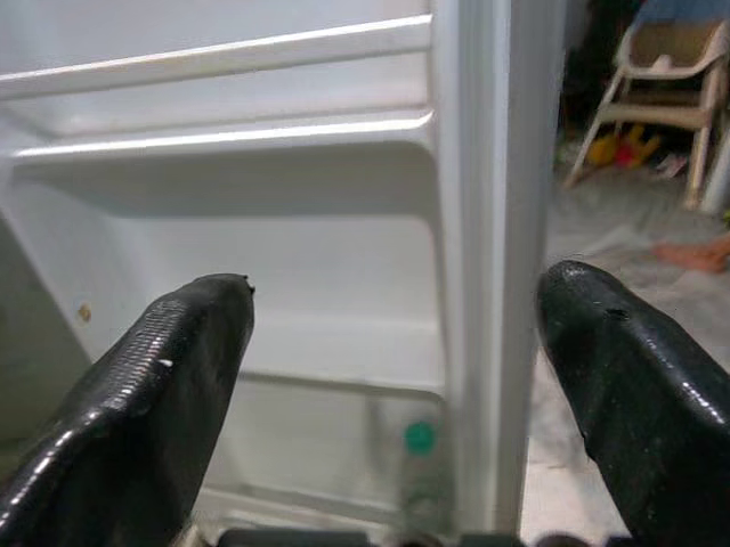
### What's the depth of pixel (632, 372) in this frame?
a. 3 centimetres
b. 27 centimetres
c. 7 centimetres
d. 14 centimetres
c. 7 centimetres

### Where along the depth axis is pixel (595, 287), counting from the camera?
a. 12 centimetres
b. 9 centimetres
c. 26 centimetres
d. 18 centimetres
b. 9 centimetres

### Is pixel (594, 271) nearer the camera than pixel (621, 369), or is it the reverse?
a. pixel (621, 369)
b. pixel (594, 271)
a. pixel (621, 369)

